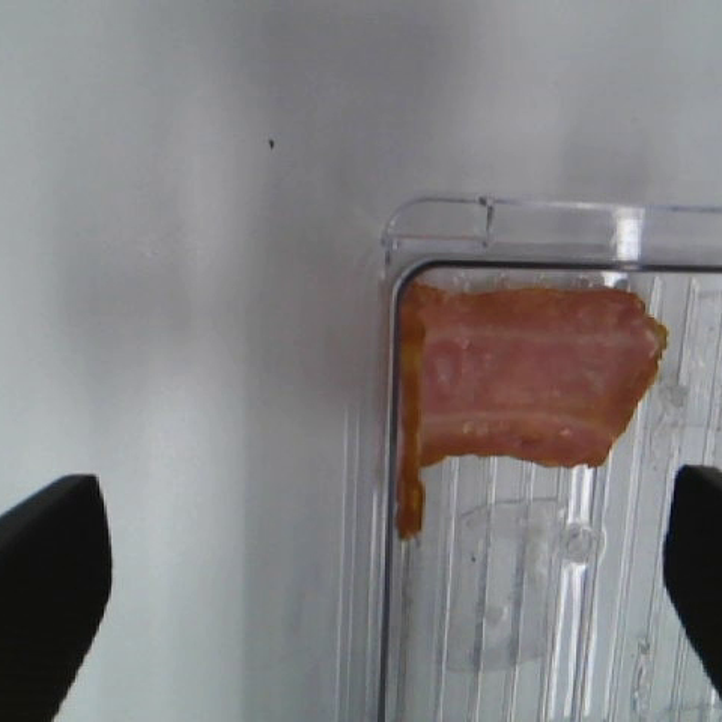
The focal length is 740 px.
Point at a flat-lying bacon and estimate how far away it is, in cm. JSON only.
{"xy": [531, 375], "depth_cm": 19.8}
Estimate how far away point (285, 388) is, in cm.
19.3
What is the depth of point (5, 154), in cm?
17.1
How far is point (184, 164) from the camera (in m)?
0.178
